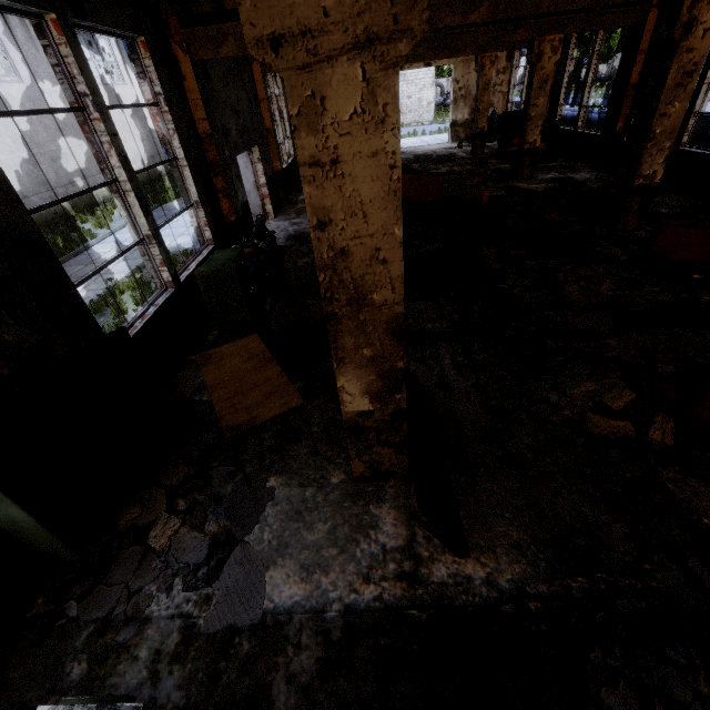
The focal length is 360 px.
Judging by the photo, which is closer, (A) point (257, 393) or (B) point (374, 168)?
(B) point (374, 168)

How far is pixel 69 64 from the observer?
3.98 meters

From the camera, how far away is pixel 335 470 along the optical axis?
378 centimetres

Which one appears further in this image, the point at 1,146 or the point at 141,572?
the point at 1,146

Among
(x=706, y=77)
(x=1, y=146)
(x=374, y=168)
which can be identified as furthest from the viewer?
(x=1, y=146)

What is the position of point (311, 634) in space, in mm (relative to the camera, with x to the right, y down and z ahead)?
(-328, 2086, 2654)

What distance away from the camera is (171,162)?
6.30 metres

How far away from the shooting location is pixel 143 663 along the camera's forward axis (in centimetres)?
261

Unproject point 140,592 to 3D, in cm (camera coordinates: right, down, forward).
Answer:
(-181, 201, 300)

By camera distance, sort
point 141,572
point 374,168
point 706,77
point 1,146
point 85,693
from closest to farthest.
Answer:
point 374,168
point 85,693
point 141,572
point 706,77
point 1,146

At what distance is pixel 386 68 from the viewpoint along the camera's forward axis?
5.44 ft

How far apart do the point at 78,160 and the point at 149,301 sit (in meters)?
17.3

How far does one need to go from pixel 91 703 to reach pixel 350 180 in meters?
2.82

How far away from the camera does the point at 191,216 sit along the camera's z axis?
686 cm

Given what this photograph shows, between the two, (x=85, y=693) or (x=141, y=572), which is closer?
(x=85, y=693)

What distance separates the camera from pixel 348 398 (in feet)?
9.57

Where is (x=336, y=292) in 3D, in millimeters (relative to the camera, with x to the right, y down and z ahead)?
(-121, -414, 2344)

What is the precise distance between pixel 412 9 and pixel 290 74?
0.60 meters

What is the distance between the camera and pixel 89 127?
14.1 ft

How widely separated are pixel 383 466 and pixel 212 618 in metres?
1.83

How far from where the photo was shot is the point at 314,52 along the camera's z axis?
162 cm

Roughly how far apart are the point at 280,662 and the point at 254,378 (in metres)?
2.43

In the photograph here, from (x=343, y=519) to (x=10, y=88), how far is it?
20.4 m
